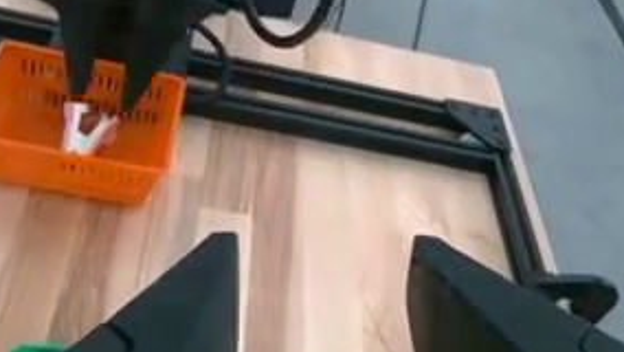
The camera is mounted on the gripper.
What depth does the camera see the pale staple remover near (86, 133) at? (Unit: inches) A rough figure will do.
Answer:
22 inches
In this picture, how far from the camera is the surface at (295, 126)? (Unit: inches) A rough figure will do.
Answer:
26 inches
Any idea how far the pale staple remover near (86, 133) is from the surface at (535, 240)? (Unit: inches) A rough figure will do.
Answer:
15 inches
